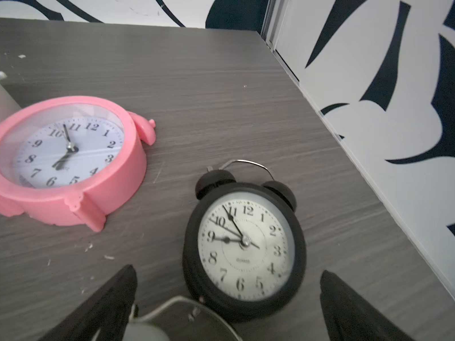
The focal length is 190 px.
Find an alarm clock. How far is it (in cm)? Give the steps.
Pixel: (245, 251)
Edges: (184, 240), (304, 240)
Span in the image = 304 - 184 = 120 px
Real span ≈ 8.1 cm
Depth = focal length × real span / span in the image = 190 × 8.1 / 120 = 12.8 cm
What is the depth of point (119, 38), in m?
0.336
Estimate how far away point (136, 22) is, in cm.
37.7
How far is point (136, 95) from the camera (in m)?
0.256
